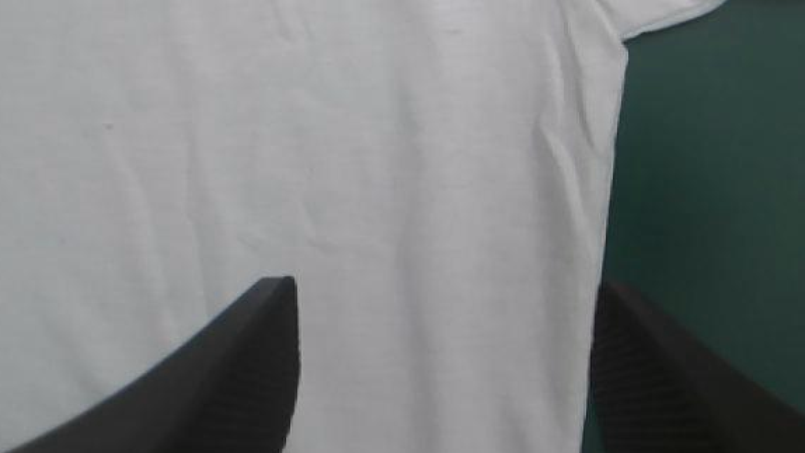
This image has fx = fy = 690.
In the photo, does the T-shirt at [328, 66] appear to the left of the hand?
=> Yep
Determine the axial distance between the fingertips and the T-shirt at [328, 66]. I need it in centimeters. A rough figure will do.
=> 15 centimeters
